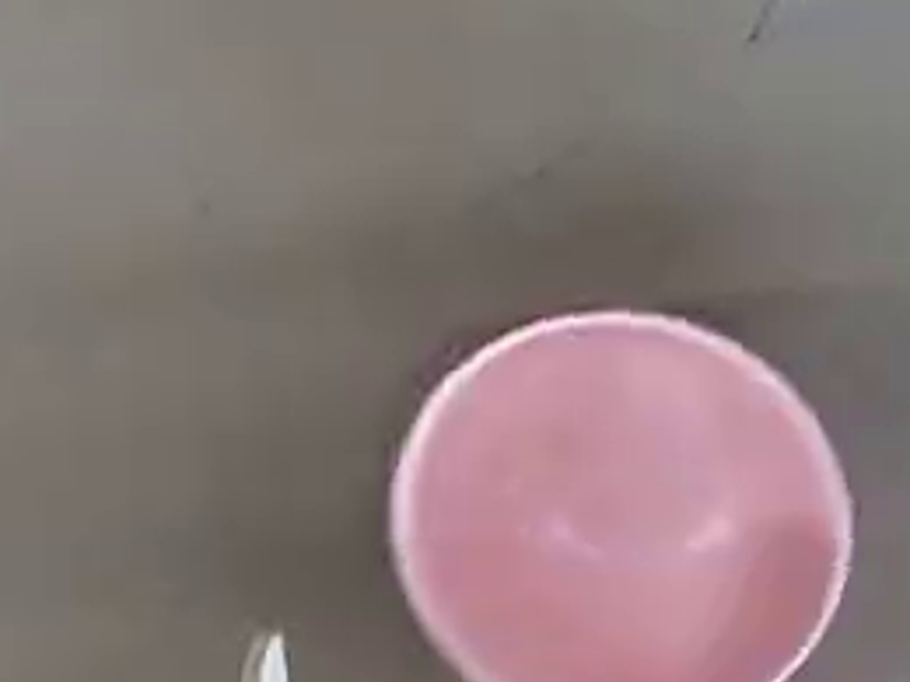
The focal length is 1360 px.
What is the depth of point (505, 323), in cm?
40.9
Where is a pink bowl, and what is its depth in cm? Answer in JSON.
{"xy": [617, 512], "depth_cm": 40.6}
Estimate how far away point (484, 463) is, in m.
0.395
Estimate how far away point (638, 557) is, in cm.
40.6
